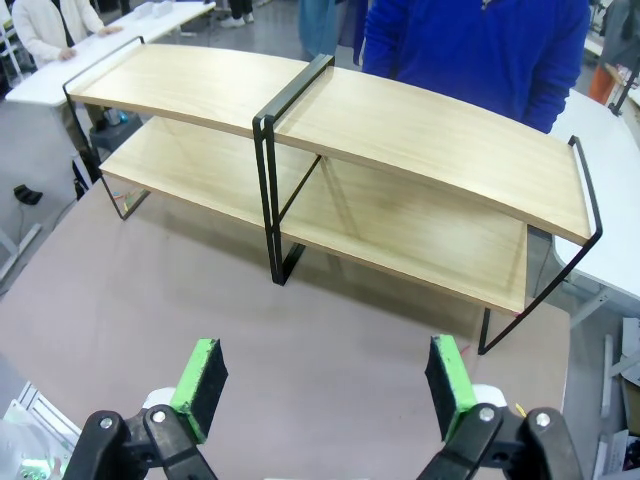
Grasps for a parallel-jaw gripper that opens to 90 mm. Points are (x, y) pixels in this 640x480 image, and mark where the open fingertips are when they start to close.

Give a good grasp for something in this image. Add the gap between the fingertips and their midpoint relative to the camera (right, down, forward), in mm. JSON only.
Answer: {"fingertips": [[281, 86], [317, 96]], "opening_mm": 55, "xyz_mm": [-28, -205, 445]}

